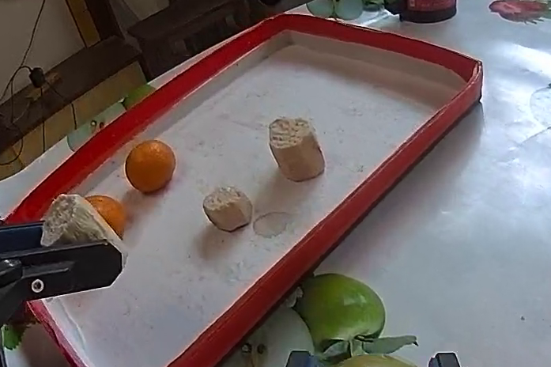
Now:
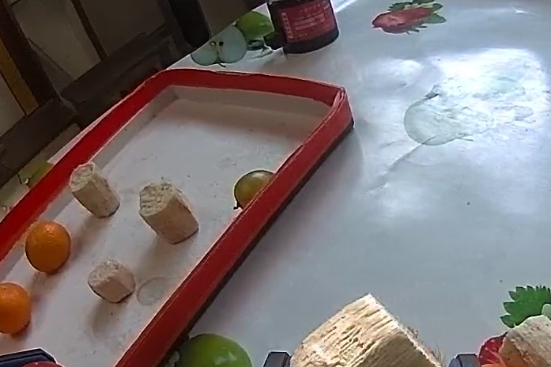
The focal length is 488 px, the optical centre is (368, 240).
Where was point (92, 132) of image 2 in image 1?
[201, 63]
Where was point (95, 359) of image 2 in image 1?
[201, 285]
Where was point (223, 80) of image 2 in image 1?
[349, 33]
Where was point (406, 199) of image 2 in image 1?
[536, 176]
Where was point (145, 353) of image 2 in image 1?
[276, 282]
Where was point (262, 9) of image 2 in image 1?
out of view
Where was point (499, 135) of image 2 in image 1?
out of view
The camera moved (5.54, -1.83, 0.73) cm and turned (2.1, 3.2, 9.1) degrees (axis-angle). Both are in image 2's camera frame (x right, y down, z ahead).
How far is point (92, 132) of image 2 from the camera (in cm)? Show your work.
Same point in image 1: (201, 63)
Lens distortion: too large to triangulate
Estimated depth ≈ 35.2 cm
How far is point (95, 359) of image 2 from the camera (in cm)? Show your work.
Same point in image 1: (201, 285)
Lens distortion: too large to triangulate
Estimated depth ≈ 23.6 cm
